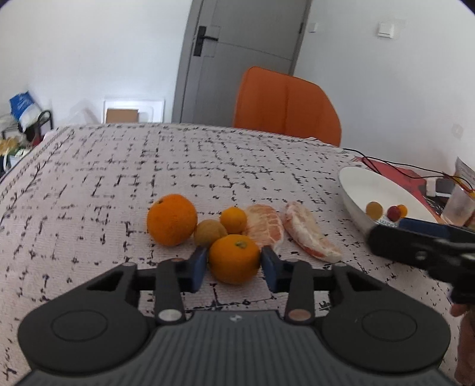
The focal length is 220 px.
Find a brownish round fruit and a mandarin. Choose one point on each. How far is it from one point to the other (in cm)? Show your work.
Brownish round fruit: at (210, 233), depth ~ 16.8 cm
Mandarin: at (234, 259), depth ~ 13.3 cm
Gap in the image plane ~ 2.1 cm
Depth gap = 16.8 - 13.3 = 3.5 cm
Straight-line distance = sqrt(gap in the image plane**2 + depth gap**2) = sqrt(2.1**2 + 3.5**2) = 4.1 cm
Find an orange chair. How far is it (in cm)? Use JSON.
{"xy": [284, 107], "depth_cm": 74.7}
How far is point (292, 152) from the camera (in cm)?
40.2
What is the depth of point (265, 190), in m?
0.272
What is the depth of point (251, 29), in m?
1.258
